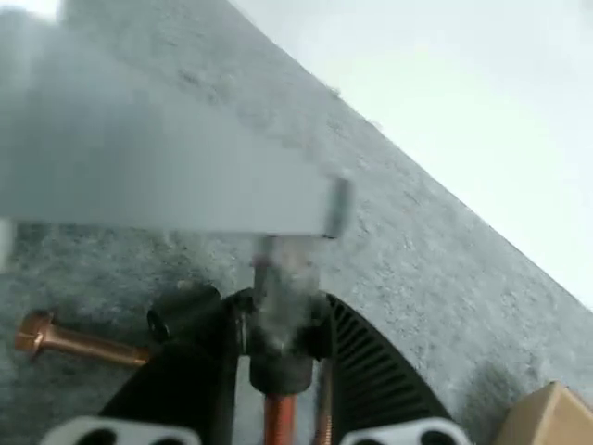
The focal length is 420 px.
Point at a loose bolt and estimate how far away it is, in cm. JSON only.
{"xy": [73, 342], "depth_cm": 17.4}
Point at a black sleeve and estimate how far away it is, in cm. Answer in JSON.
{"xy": [279, 364], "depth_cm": 11.8}
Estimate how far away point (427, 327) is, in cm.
29.4
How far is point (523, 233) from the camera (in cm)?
43.1
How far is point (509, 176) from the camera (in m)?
0.42
